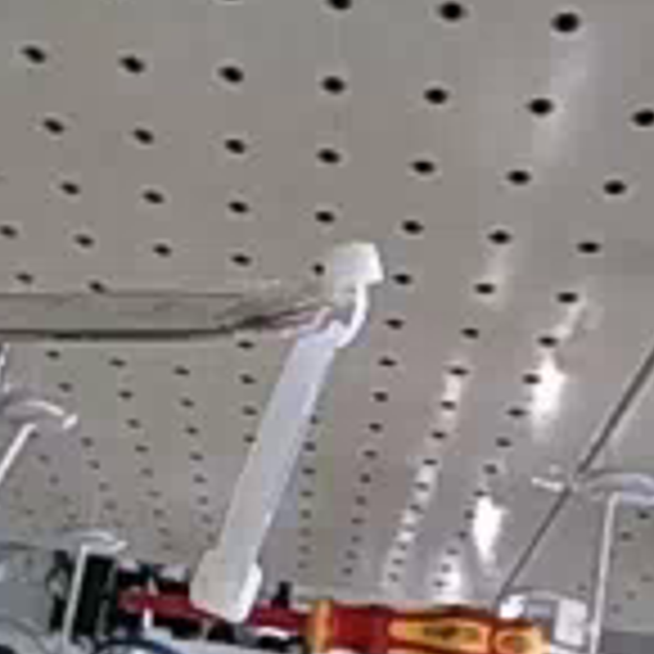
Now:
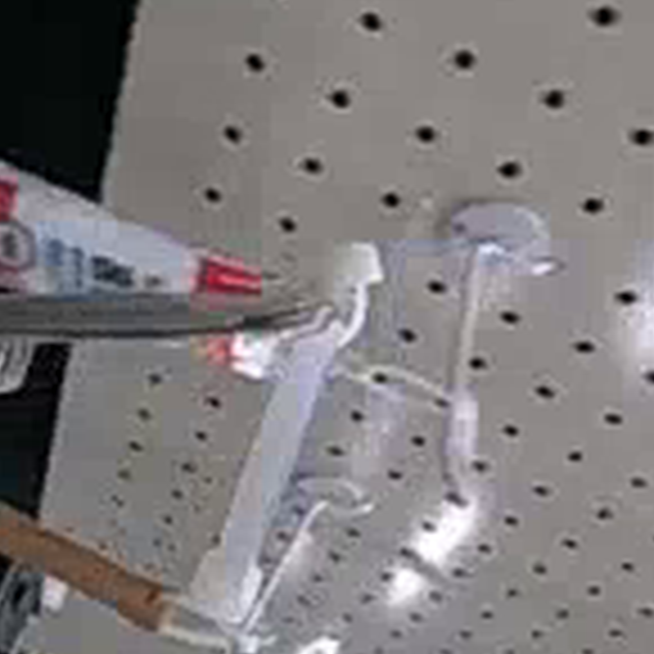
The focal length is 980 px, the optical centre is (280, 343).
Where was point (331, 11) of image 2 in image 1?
out of view
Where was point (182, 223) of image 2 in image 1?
out of view
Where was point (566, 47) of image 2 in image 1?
out of view
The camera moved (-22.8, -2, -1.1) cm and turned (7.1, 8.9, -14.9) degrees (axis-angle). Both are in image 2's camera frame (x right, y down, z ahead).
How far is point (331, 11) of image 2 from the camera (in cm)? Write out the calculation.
In image 1: out of view, so can't triangulate
Depth by eye ≈ 28.5 cm
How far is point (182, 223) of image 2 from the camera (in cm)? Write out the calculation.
In image 1: out of view, so can't triangulate
Depth by eye ≈ 36.3 cm
